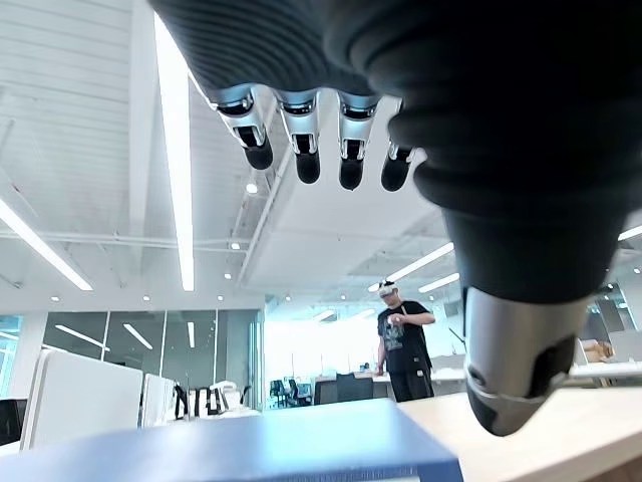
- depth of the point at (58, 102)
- Approximately 234.4 cm.
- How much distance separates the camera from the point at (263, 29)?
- It's 6.5 cm away.
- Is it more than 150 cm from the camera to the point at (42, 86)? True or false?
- True
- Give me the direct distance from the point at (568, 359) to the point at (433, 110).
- Approximately 6.0 cm.
